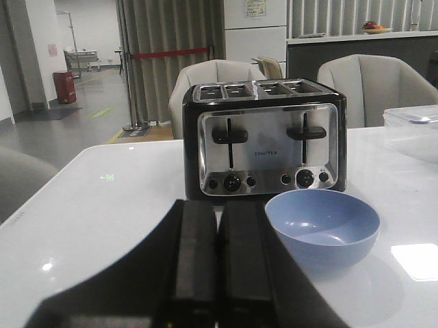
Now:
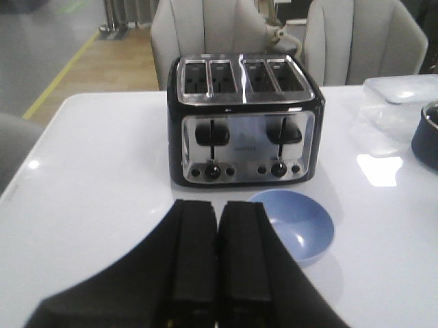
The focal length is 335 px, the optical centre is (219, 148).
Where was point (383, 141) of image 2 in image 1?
[417, 163]
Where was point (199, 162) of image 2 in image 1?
[217, 172]
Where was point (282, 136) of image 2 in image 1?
[305, 132]
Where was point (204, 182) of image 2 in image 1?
[223, 194]
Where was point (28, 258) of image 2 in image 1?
[21, 273]
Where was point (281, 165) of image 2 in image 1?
[307, 173]
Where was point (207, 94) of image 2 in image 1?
[223, 99]
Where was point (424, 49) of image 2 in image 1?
out of view
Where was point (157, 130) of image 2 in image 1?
[173, 165]
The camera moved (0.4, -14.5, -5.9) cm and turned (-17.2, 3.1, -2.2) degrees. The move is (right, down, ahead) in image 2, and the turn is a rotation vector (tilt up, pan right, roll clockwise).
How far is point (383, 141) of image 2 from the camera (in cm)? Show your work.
Match in image 1: (417, 163)
Lens distortion: small
Without the rotation = (417, 163) rotated by (17.2, -3.1, 2.2) degrees = (400, 69)
Disparity in y = 69 − 141 = -72 px
Pixels from centre = 69 − 148 = -79 px
Depth = (focal length × move down − pixels from centre × move ahead) ÷ disparity = (335 × (-14.5) − (-79) × (-5.9)) ÷ (-72) = (-4857.5 − 466.1) ÷ (-72) = -5323.6 ÷ (-72) = 73.9 cm
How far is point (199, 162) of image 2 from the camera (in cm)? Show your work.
Match in image 1: (217, 172)
Lens distortion: small
Without the rotation = (217, 172) rotated by (17.2, -3.1, 2.2) degrees = (199, 70)
Disparity in y = 70 − 162 = -92 px
Pixels from centre = 70 − 148 = -78 px
Depth = (focal length × move down − pixels from centre × move ahead) ÷ disparity = (335 × (-14.5) − (-78) × (-5.9)) ÷ (-92) = (-4857.5 − 460.2) ÷ (-92) = -5317.7 ÷ (-92) = 57.8 cm
